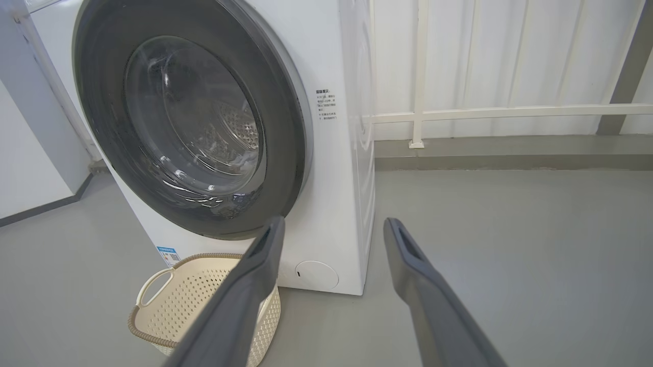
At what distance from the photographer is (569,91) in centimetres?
104.4

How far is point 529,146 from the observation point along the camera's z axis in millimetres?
1127

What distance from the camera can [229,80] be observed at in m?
0.42

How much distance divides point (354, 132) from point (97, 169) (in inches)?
71.63

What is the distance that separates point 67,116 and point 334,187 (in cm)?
186.6

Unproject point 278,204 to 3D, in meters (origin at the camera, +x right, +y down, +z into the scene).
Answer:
(-0.083, 0.039, 0.444)

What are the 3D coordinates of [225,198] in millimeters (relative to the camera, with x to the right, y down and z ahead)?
(-205, 32, 512)

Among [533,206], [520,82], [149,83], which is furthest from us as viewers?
[520,82]

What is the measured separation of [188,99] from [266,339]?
500mm

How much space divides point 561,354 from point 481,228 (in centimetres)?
39.5

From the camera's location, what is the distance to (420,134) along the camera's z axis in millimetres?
1204

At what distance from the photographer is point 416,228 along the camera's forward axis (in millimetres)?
826

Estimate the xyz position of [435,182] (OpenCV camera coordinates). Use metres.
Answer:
(0.473, 0.000, 1.078)

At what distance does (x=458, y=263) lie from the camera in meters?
0.67

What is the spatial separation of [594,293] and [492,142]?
0.83 meters

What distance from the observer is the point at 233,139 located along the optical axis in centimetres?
50.9

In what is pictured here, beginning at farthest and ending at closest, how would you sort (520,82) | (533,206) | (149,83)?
(520,82) > (533,206) > (149,83)

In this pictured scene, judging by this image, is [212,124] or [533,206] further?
[533,206]

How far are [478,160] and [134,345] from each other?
4.466ft

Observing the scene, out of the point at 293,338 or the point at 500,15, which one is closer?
the point at 293,338

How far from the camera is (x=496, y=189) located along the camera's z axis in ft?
3.20

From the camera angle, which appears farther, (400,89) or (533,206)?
(400,89)

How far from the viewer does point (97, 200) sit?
127.0cm
